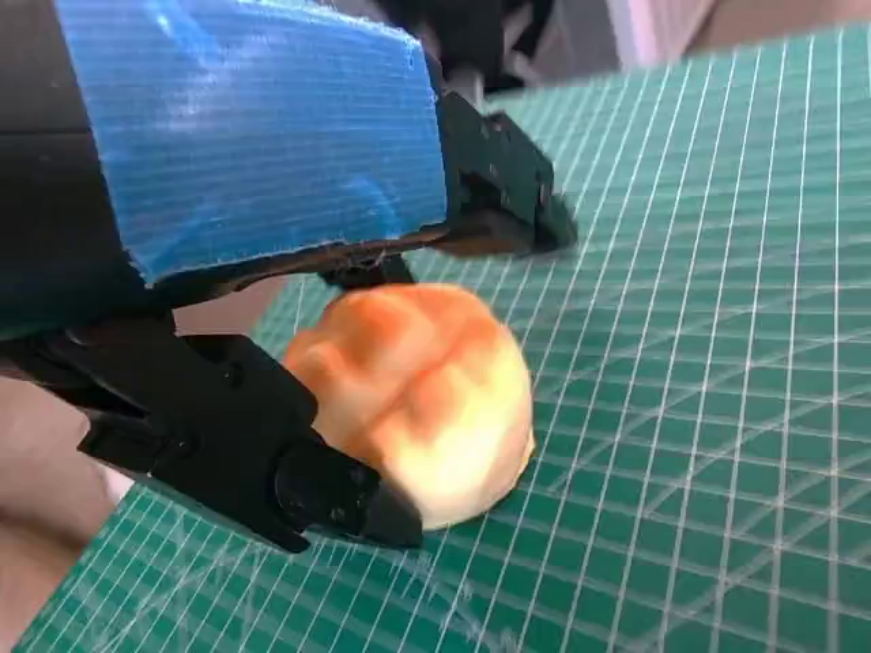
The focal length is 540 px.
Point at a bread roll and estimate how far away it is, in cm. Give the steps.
Pixel: (415, 374)
Endpoints: (337, 299), (512, 486)
Span in pixels = sqrt((512 - 337)**2 + (486 - 299)**2) = 256 px
Actual span ~ 6.7 cm
Depth = focal length * actual span / span in pixels = 540 * 6.7 / 256 = 14.1 cm
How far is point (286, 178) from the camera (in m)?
0.06
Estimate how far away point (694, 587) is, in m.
0.11
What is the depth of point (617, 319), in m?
0.17
